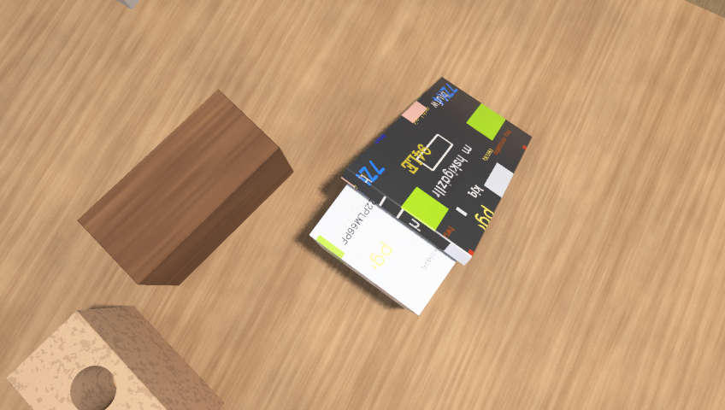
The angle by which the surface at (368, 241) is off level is 0°.
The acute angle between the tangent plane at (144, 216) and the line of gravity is 90°.
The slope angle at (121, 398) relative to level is 0°.
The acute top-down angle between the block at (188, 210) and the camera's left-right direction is 46°.
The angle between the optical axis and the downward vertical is 10°.
